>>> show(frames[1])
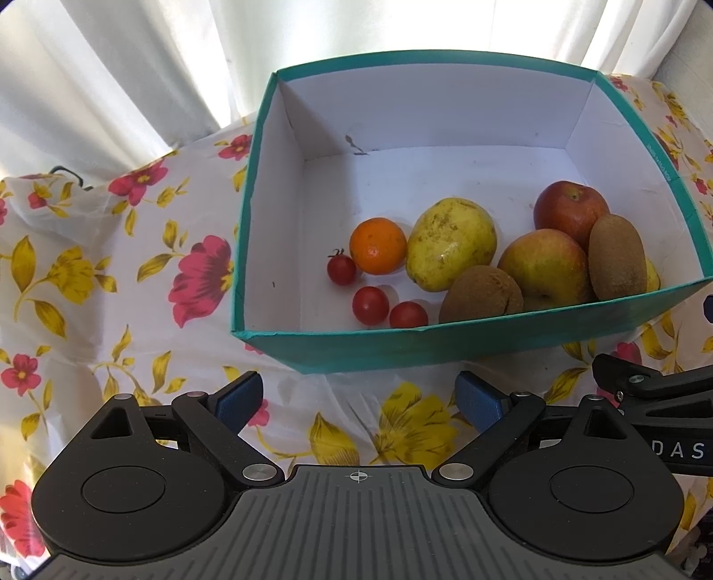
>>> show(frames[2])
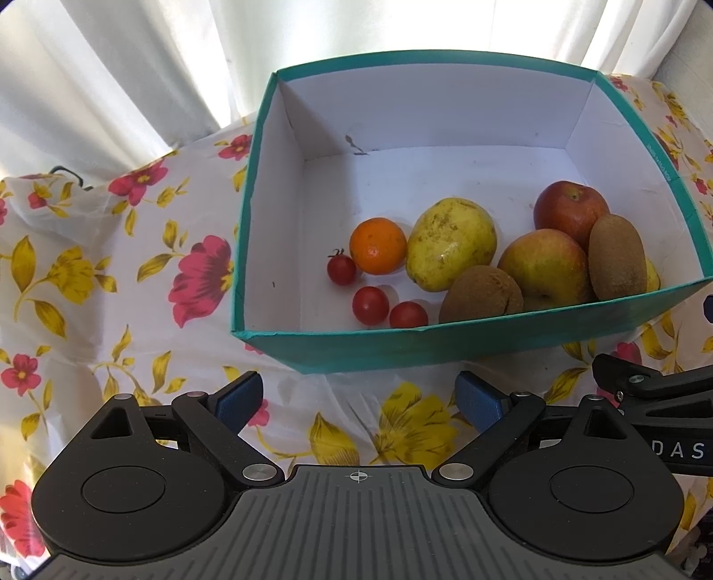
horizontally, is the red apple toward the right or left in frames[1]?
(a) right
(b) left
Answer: a
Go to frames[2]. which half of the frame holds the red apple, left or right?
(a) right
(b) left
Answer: a
